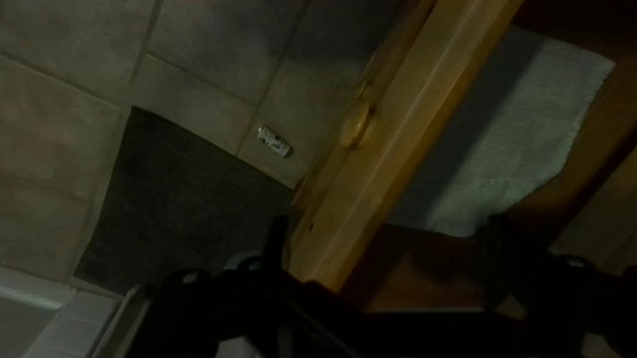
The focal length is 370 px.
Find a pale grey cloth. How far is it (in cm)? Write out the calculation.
Pixel: (498, 154)
Edges: (448, 234), (569, 44)
Size in the image = sqrt((569 - 448)**2 + (234 - 44)**2) = 225 px
Physical size ~ 23.6 cm
Depth = focal length * physical size / size in the image = 370 * 23.6 / 225 = 38.8 cm
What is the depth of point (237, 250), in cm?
116.2
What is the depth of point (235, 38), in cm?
92.4
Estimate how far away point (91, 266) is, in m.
1.148
